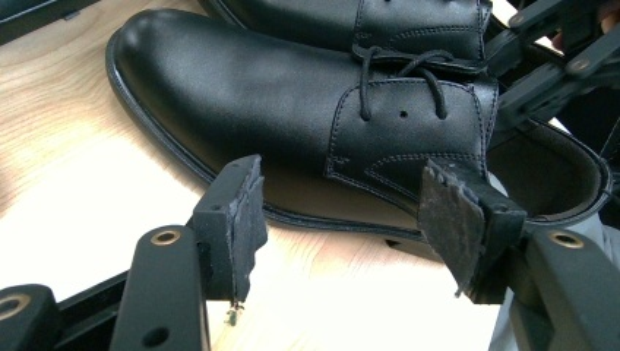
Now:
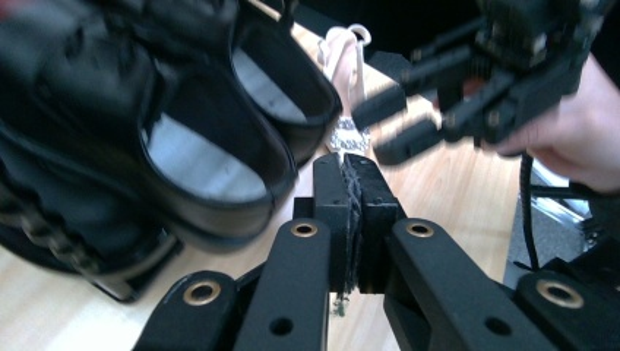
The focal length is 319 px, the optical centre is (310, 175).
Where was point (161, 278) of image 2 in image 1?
[22, 41]
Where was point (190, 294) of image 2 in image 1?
on the gripper
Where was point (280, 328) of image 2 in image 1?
on the gripper
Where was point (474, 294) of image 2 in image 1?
on the gripper
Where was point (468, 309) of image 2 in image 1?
on the gripper
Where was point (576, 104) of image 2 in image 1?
out of view
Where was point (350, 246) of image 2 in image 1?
on the gripper
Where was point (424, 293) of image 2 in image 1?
on the gripper
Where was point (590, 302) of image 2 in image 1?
on the gripper
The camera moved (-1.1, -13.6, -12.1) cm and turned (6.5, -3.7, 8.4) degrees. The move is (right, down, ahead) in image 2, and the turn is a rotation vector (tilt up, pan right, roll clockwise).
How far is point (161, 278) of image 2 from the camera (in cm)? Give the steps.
In image 1: (22, 41)
Lens distortion: small
Corrected for the turn = (22, 41) rotated by (-6.5, 3.7, -8.4) degrees = (53, 125)
Parallax in y = 125 - 278 = -153 px
Pixels from centre = 125 - 175 = -50 px
Depth = (focal length * move down - pixels from centre * move ahead) / parallax = (319 * (-13.6) - (-50) * (-12.1)) / (-153) = (-4338.4 - 605) / (-153) = -4943.4 / (-153) = 32.3 cm
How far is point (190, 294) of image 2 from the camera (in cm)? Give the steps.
In image 1: it moves with the camera, so can't triangulate
Estimated depth ≈ 5.8 cm
